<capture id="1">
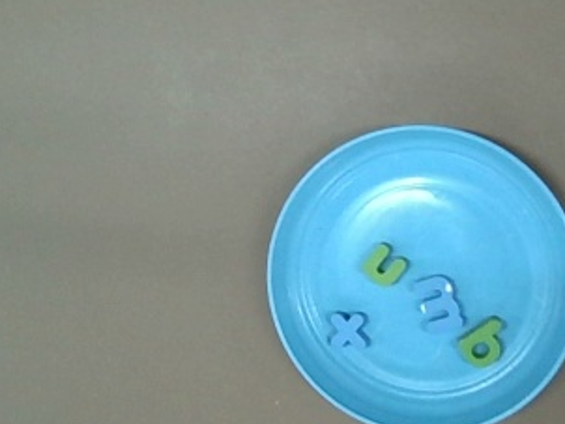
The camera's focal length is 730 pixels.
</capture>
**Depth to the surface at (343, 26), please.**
47.0 centimeters

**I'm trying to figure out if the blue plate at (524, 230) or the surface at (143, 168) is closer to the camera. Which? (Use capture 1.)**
the blue plate at (524, 230)

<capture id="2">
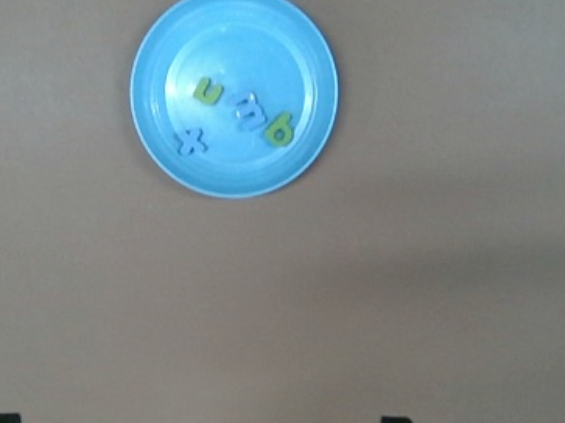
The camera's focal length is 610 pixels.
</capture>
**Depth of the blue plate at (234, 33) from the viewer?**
58.8 centimeters

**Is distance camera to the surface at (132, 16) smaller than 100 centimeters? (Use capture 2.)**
yes

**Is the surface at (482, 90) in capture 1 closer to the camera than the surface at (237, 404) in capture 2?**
yes

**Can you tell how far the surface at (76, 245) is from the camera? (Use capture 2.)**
61.5 centimeters

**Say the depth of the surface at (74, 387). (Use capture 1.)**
56.5 centimeters

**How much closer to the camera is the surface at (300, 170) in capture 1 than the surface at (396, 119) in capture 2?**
12.4 centimeters

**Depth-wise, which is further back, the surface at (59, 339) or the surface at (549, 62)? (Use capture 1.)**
the surface at (59, 339)

